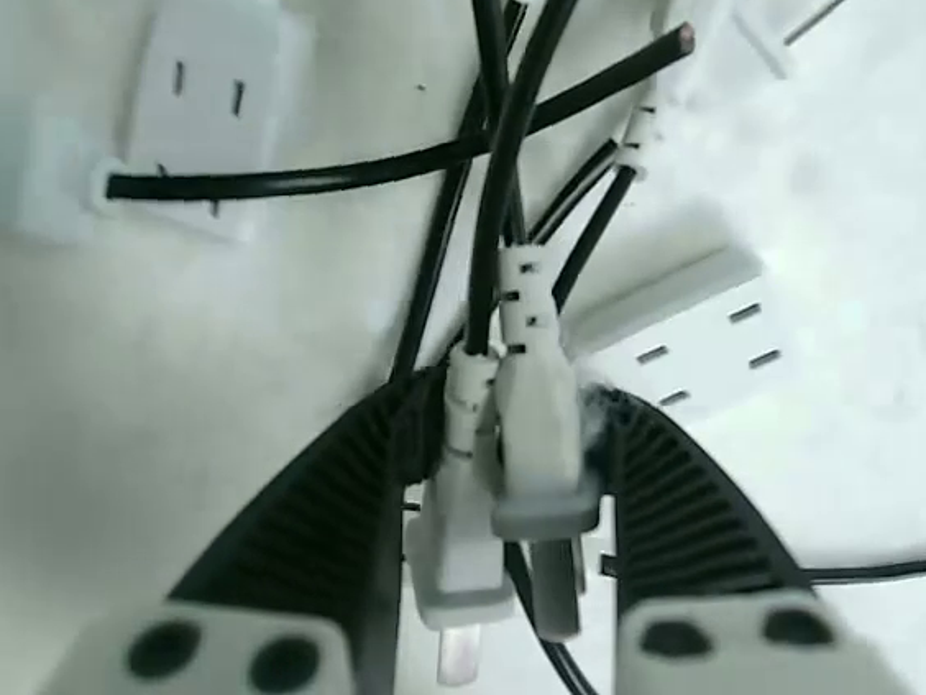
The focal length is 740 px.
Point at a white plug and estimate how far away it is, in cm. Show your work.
Position in the image: (53, 168)
Edge pixels: (60, 115), (60, 243)
Span in the image = 243 - 115 = 128 px
Physical span: about 3.0 cm
Distance from the camera = focal length * physical span / span in the image = 740 * 3.0 / 128 = 17.3 cm
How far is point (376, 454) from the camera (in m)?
0.110
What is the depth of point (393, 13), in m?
0.161
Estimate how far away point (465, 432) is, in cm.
12.4
